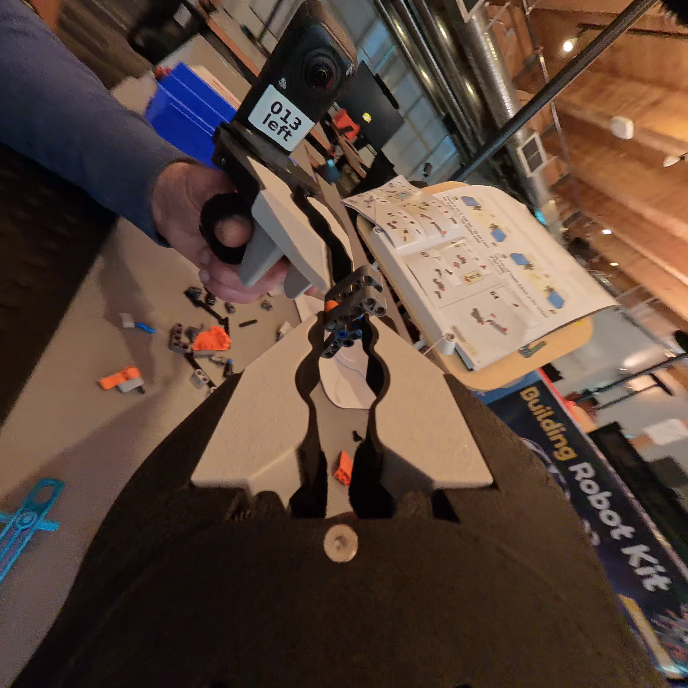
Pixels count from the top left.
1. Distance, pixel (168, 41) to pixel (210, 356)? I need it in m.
I get 2.181 m.
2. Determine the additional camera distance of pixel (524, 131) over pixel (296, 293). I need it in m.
4.266 m more distance.
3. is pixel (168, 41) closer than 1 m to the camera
no
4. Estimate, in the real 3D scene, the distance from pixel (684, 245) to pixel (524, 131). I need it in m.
Roughly 2.724 m.
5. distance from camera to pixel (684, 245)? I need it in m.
Pixel (684, 245) sits about 3.872 m away.
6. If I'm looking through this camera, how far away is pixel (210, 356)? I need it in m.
Estimated at 0.304 m.
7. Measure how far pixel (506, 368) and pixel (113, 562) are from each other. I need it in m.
It comes to 0.398 m.
